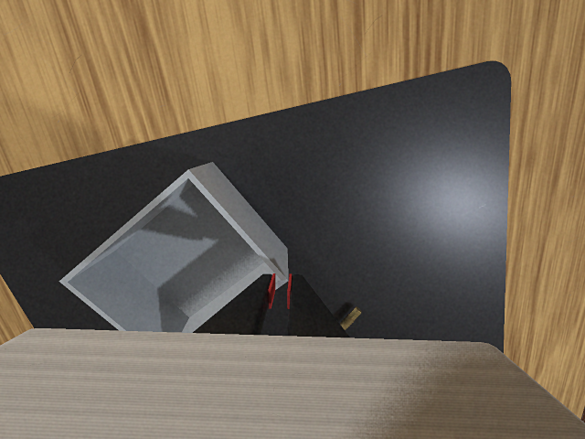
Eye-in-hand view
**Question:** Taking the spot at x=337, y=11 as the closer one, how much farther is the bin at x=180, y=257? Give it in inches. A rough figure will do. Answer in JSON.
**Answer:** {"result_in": 2}

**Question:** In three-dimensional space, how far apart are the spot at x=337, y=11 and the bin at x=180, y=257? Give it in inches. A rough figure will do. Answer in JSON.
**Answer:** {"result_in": 8}

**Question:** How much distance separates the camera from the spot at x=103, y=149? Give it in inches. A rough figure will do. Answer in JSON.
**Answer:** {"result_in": 8}

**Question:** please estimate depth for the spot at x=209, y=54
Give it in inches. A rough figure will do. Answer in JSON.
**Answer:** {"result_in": 7}

